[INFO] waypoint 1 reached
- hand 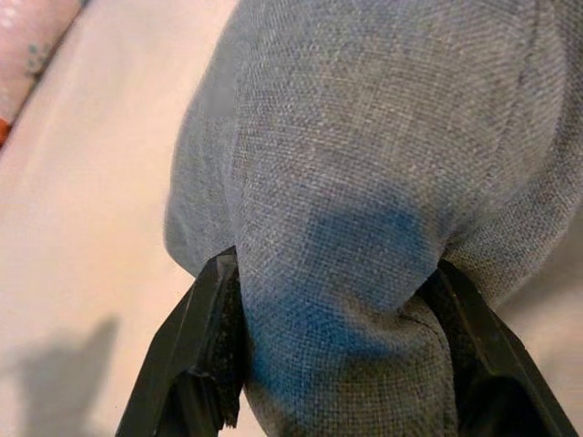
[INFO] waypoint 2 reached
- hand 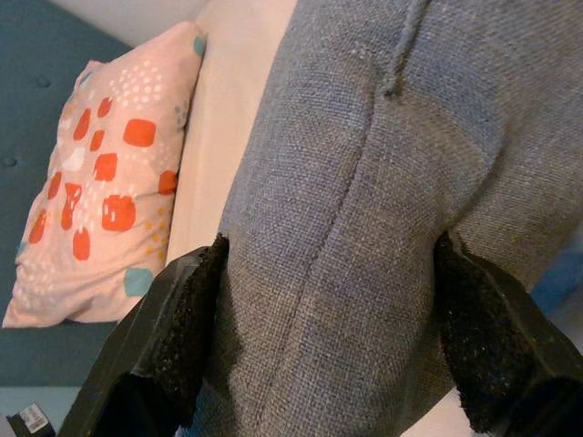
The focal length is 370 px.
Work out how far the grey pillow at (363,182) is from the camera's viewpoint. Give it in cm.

approximately 8 cm

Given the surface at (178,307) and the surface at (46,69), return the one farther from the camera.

the surface at (46,69)

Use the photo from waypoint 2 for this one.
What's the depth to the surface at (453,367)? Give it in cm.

approximately 8 cm

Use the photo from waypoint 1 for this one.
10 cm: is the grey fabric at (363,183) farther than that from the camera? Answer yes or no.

no

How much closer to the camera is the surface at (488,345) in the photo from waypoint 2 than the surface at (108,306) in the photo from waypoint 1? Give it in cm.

24 cm

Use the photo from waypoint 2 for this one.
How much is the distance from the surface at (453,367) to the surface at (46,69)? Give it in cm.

approximately 109 cm

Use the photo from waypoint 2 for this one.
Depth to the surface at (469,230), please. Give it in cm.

approximately 10 cm

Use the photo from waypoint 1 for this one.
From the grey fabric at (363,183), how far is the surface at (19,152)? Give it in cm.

approximately 60 cm

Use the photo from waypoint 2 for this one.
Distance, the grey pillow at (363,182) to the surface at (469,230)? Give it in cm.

approximately 4 cm

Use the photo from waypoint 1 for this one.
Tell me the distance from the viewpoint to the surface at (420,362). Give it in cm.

approximately 7 cm

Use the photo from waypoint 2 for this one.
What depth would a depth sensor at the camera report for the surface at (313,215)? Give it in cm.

approximately 8 cm

